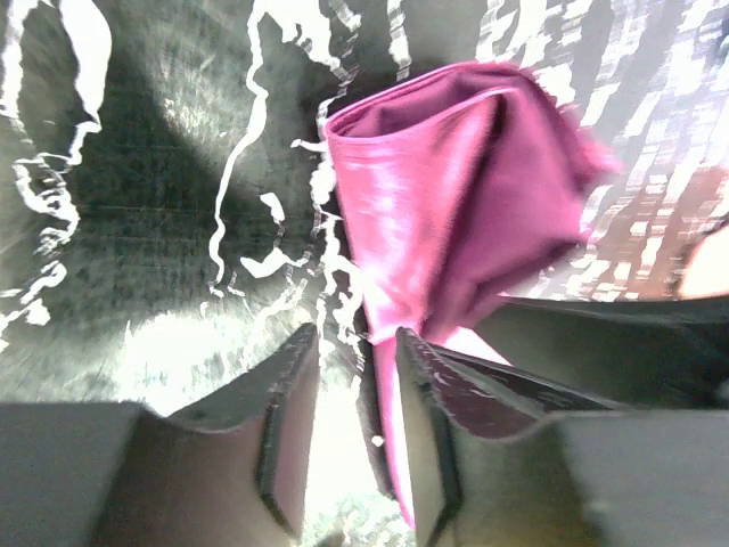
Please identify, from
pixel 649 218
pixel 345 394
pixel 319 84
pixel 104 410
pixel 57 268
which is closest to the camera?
pixel 104 410

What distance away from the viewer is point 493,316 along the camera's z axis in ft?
0.56

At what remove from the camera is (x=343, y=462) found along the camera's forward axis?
0.23 metres

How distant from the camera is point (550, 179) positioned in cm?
13.4

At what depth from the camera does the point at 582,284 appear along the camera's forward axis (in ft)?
1.00

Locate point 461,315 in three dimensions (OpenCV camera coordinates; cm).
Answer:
(3.6, 1.4, 16.8)

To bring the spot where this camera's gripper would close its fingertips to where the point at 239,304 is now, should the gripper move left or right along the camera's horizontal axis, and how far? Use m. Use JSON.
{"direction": "left", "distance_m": 0.043}

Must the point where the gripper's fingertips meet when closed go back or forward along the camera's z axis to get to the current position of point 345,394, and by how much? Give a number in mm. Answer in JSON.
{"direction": "forward", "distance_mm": 60}

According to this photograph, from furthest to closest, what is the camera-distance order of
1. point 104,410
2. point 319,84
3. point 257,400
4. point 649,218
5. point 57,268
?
point 649,218
point 319,84
point 57,268
point 257,400
point 104,410

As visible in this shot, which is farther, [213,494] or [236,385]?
[236,385]

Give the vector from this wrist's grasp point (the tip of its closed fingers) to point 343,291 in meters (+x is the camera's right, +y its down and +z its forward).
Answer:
(-0.007, -0.014, 0.032)

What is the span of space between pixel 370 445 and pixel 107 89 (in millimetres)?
200

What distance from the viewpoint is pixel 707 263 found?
1.326 feet

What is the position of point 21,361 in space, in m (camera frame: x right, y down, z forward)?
(-0.097, 0.024, 0.123)

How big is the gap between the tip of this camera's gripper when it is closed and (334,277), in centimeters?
3.4

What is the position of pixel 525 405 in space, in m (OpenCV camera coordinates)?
(0.040, 0.032, 0.111)

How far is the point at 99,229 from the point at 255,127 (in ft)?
0.17

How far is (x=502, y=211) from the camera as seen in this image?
14.4 cm

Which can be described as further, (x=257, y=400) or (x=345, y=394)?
(x=345, y=394)

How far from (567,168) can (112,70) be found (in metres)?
0.13

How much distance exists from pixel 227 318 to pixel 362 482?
14.7cm

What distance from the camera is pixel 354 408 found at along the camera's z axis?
21.8 cm

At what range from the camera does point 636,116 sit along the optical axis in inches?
9.93

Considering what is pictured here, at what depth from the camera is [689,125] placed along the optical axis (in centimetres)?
29.5

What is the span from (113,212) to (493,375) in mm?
116

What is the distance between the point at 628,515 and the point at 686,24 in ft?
1.00

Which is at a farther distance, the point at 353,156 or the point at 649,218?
the point at 649,218
